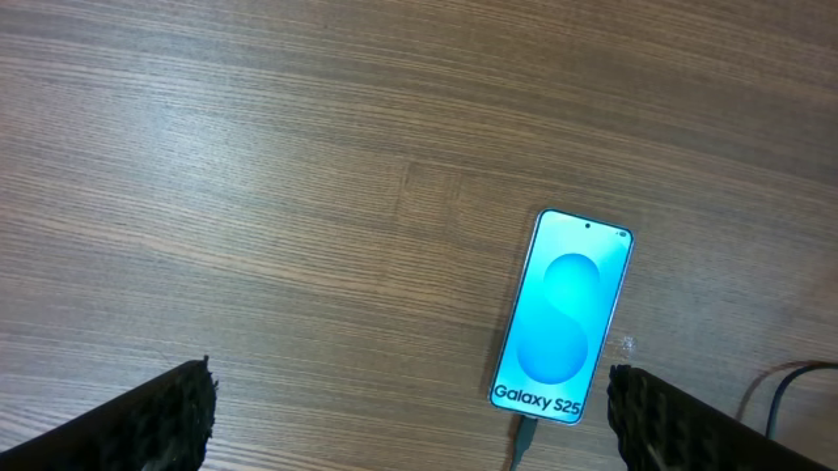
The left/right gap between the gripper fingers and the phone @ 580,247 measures 4.5 in to the right.
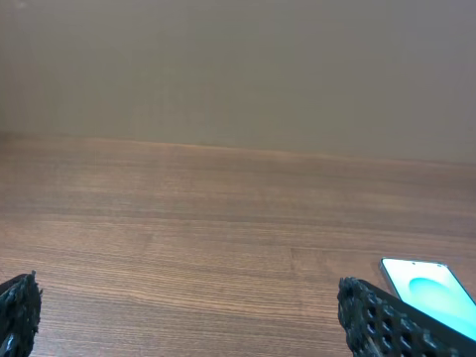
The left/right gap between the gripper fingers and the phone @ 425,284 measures 9.2 in to the right.
